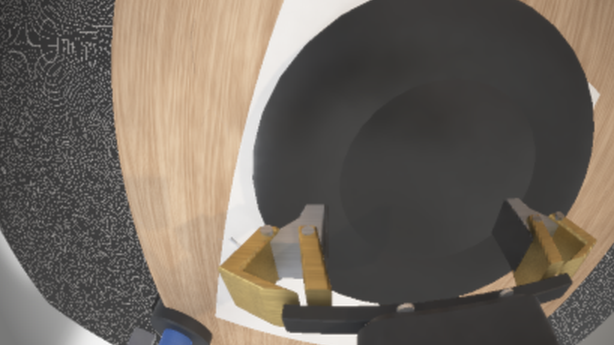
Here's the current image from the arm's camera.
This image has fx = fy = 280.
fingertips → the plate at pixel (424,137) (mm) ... 58
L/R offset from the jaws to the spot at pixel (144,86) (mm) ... 164 to the left
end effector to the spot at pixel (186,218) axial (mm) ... 59
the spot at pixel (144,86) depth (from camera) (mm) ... 144
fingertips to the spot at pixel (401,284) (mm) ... 120
